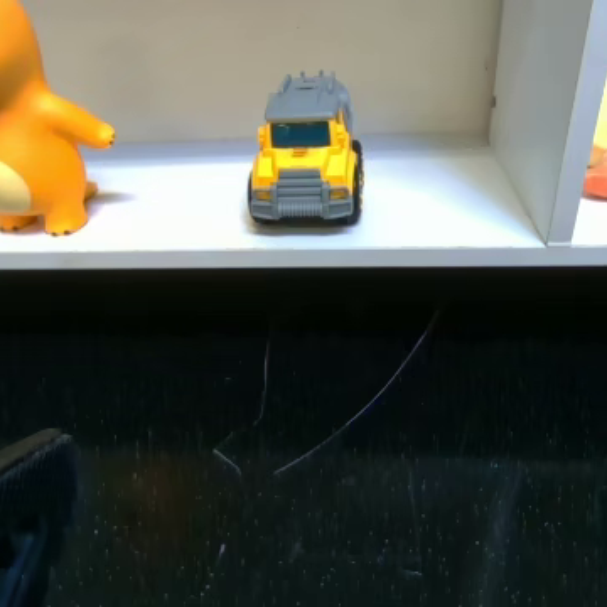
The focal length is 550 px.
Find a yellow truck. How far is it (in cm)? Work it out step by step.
Position in the image: (307, 179)
Opposite edges: (306, 76), (306, 220)
Size in the image = 220 - 76 = 144 px
Physical size ≈ 8.0 cm
Distance = focal length * physical size / size in the image = 550 * 8.0 / 144 = 30.6 cm
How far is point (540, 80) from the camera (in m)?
0.300
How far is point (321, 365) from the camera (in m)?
0.358
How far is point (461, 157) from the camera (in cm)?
40.2
